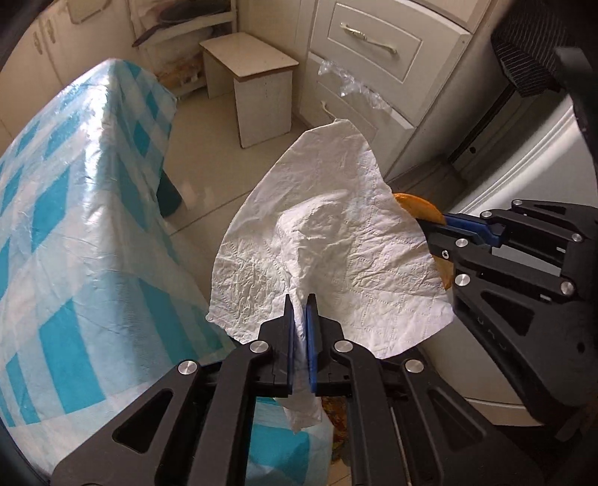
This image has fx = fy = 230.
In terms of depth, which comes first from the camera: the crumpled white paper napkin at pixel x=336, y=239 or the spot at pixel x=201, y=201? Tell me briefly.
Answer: That would be the crumpled white paper napkin at pixel x=336, y=239.
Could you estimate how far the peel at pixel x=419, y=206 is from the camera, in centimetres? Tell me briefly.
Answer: Around 12.0 cm.
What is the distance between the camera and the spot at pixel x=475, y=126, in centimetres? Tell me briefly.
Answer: That's 57.2 cm.
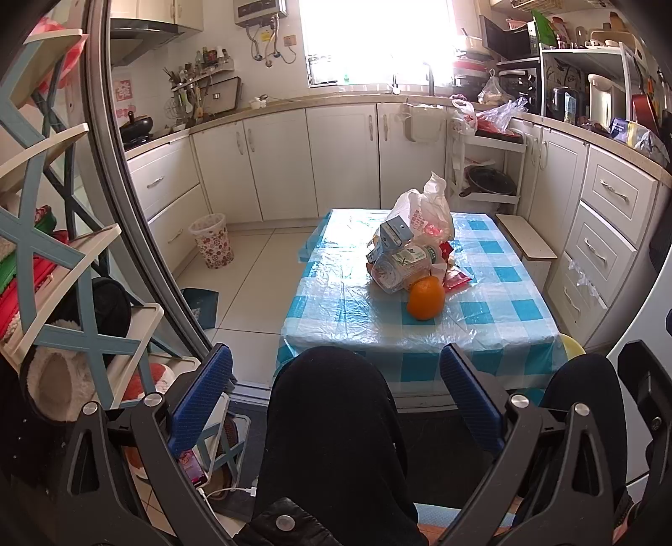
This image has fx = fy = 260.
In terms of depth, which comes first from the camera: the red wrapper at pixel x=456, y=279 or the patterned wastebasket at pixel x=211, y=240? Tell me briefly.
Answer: That would be the red wrapper.
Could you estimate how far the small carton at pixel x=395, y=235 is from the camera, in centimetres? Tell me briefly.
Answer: Around 39.7 cm.
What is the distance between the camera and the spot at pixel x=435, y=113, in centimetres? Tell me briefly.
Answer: That's 95.7 cm.
